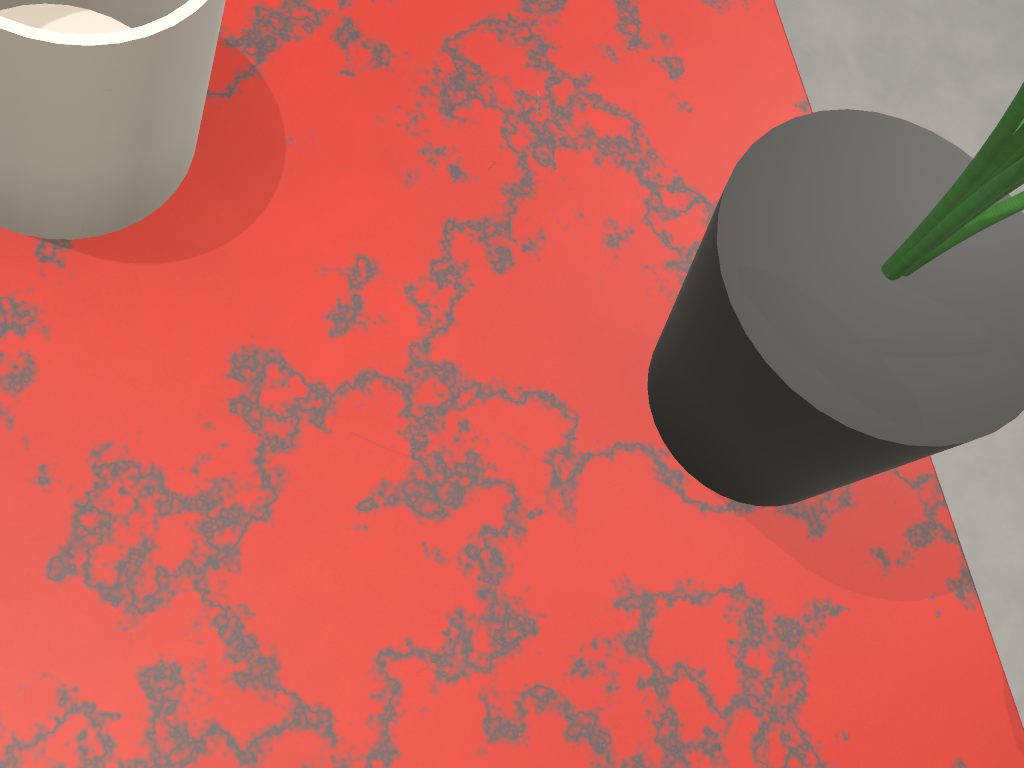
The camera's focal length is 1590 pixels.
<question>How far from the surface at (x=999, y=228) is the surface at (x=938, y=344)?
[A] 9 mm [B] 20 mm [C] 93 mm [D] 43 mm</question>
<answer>D</answer>
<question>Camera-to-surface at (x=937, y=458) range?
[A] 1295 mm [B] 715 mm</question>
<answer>A</answer>
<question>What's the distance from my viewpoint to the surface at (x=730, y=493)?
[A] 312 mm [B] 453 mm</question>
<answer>B</answer>
